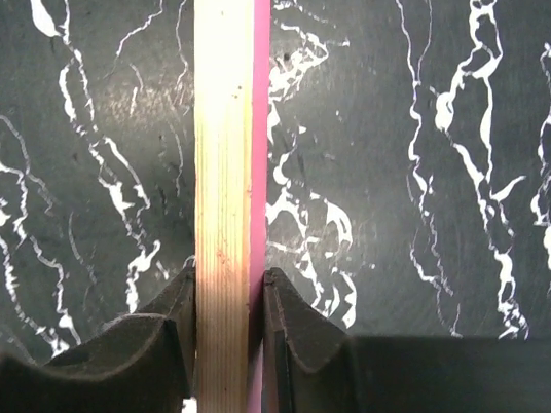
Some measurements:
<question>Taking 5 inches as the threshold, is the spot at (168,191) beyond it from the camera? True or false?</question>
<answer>true</answer>
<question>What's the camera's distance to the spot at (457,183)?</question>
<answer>about 10.9 inches</answer>
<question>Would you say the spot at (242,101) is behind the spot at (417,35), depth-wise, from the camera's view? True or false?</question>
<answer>false</answer>
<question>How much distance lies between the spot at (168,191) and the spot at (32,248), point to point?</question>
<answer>about 3.2 inches</answer>
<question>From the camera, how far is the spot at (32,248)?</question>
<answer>about 9.4 inches</answer>
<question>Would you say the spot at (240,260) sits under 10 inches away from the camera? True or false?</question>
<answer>true</answer>
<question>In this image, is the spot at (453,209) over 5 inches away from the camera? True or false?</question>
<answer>true</answer>
